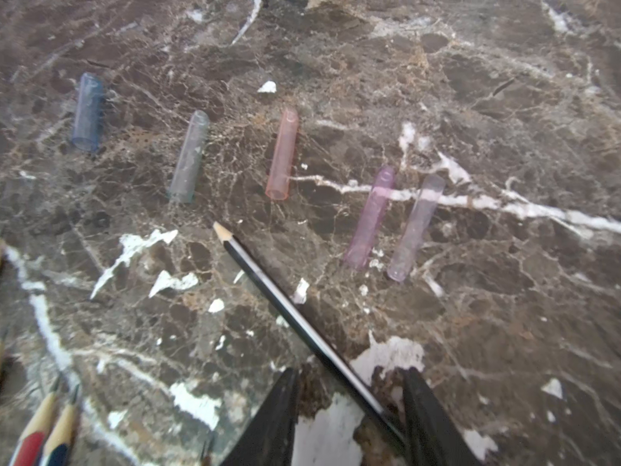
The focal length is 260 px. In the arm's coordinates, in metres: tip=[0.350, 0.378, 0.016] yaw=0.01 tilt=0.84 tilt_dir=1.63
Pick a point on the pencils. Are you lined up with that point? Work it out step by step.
Pencils: at (299, 319)
Where the gripper would land if lowered straight down: (349, 381)
Error right in the picture ≈ -0.020 m
Error up in the picture ≈ 0.021 m
Picture right, in the arm's axes = (cos(yaw), sin(yaw)) = (cos(0.01), sin(0.01)) = (1.000, 0.010)
Picture up, in the arm's axes = (-sin(yaw), cos(yaw)) = (-0.010, 1.000)
Move = error right × picture right + error up × picture up = -0.020 × (1.000, 0.010) + 0.021 × (-0.010, 1.000) = (-0.020, 0.021) m
Target = tip + move = (0.350, 0.378) + (-0.020, 0.021) = (0.330, 0.399) m
Distance to move = √((-0.020)² + 0.021²) = 0.029 m
Lined up (within 0.02 m)? 0.029 ≥ 0.02, so no
